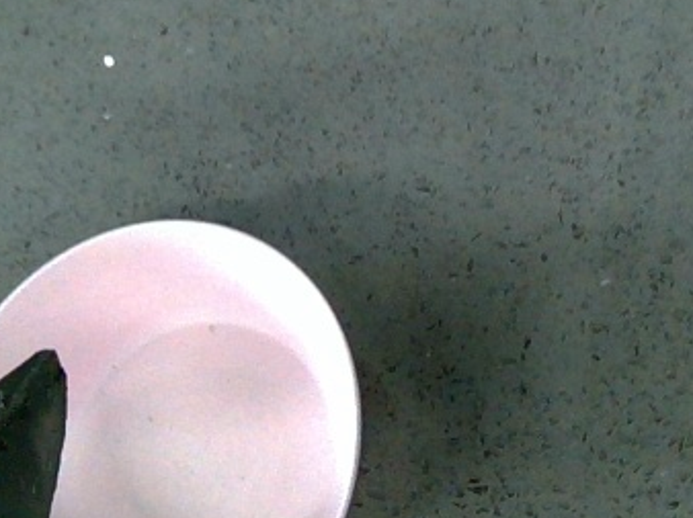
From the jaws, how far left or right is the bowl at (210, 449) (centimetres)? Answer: 4.7 left
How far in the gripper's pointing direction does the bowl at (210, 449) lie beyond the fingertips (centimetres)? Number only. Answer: 9.9
